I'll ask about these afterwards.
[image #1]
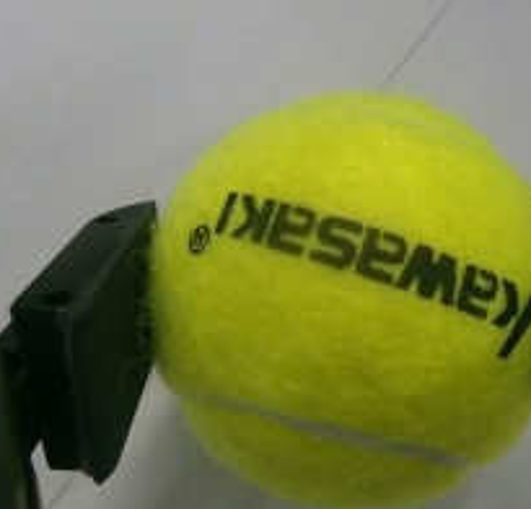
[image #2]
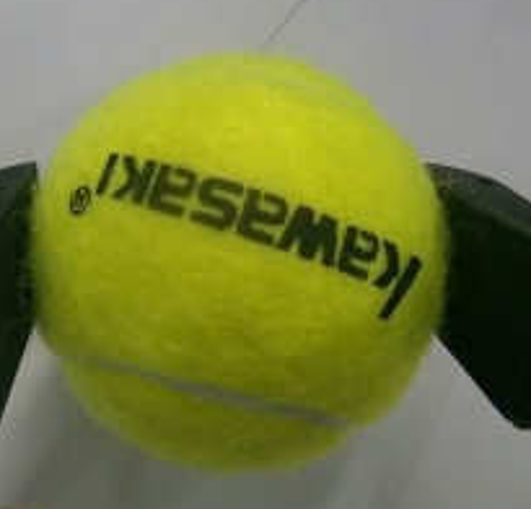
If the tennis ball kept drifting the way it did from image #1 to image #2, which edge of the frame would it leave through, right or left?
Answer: Left.
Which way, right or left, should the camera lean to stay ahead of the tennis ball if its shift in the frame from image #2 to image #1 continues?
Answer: Right.
